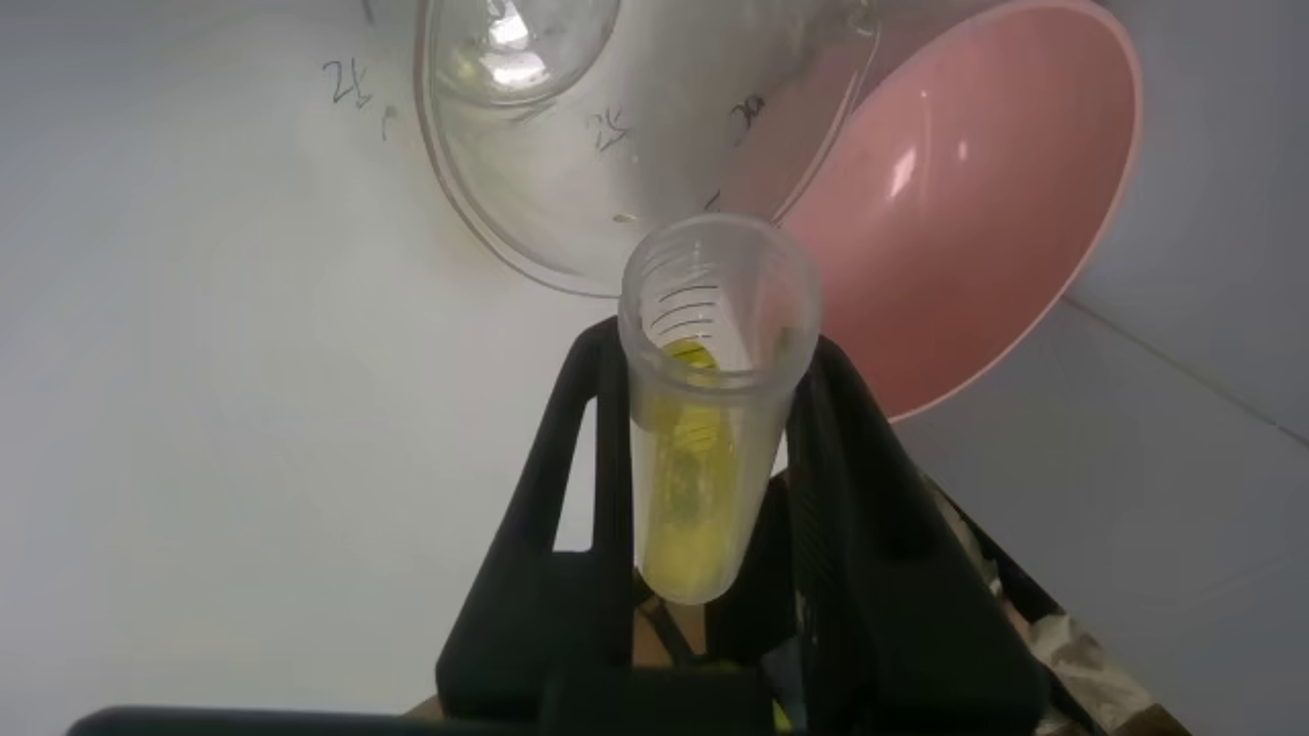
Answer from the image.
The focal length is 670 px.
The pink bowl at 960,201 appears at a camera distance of 26.9 cm.
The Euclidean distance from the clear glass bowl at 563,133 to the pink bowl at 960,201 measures 16.3 cm.
